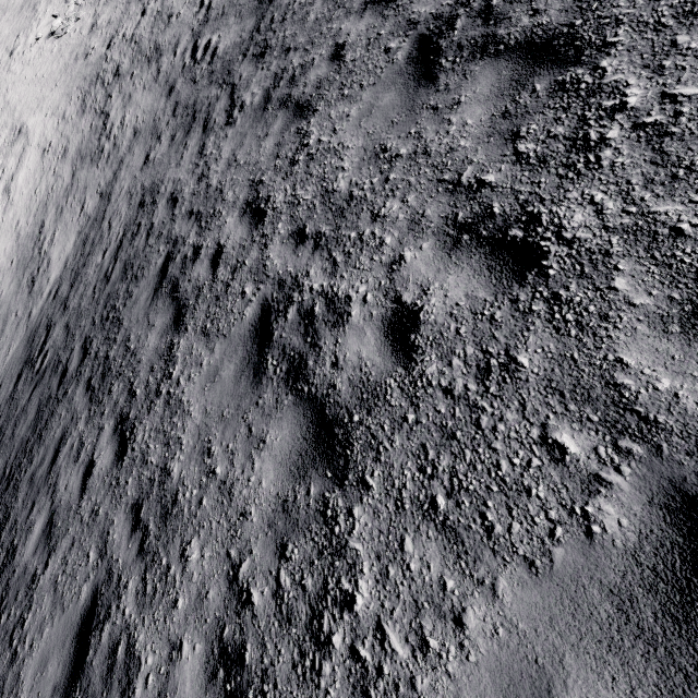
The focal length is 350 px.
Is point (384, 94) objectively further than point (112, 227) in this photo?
No

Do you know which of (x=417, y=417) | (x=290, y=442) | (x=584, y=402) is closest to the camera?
(x=584, y=402)

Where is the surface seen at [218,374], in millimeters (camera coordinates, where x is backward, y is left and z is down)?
(-4488, 1676, 330)

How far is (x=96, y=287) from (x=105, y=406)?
5.05m

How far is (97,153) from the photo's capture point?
1468 cm

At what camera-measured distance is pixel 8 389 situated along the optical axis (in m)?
11.5

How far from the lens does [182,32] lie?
45.0 feet

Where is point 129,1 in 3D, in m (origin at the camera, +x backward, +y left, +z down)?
(-19.34, 12.18, -19.25)

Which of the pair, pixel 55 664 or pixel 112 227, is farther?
pixel 112 227

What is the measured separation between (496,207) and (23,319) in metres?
17.4

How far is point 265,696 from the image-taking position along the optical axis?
252 cm

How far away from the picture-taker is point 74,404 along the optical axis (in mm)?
7273

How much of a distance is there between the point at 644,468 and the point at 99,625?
18.1 feet

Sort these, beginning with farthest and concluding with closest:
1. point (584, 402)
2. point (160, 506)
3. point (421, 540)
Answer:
point (160, 506), point (421, 540), point (584, 402)

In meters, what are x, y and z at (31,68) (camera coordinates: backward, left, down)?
(-24.12, 21.98, -19.41)

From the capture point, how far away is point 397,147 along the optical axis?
4078mm

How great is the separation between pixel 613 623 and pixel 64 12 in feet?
136

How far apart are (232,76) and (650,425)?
11.5 meters

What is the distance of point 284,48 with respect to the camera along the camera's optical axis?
303 inches

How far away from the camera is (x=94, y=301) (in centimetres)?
928

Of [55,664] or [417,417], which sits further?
[55,664]

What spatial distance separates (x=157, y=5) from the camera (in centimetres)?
1636

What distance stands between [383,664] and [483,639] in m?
0.68
